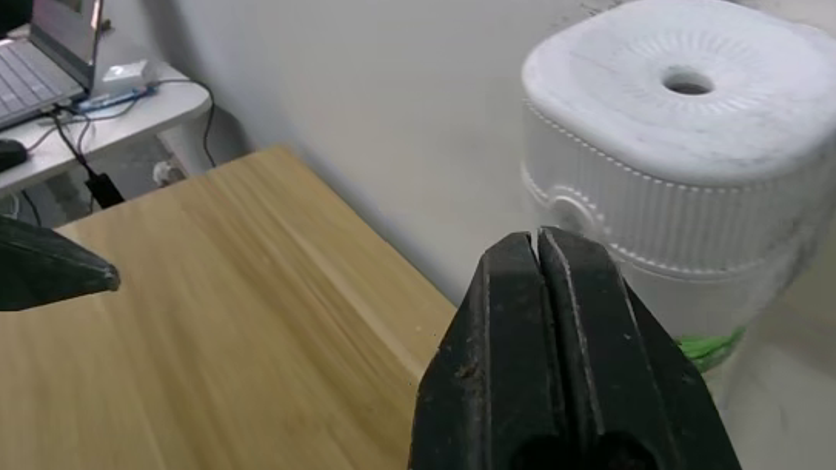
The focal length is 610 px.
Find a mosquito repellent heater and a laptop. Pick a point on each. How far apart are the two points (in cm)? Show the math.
Mosquito repellent heater: at (693, 134), depth ≈ 10.0 cm
Laptop: at (46, 10), depth ≈ 89.9 cm
Gap in the image plane ≈ 74.1 cm
Depth gap = 89.9 - 10.0 = 79.9 cm
Straight-line distance = sqrt(gap in the image plane^2 + depth gap^2) = sqrt(74.1^2 + 79.9^2) = 109.0 cm
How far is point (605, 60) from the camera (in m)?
0.117
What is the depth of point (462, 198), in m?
0.368
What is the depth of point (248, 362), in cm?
41.0
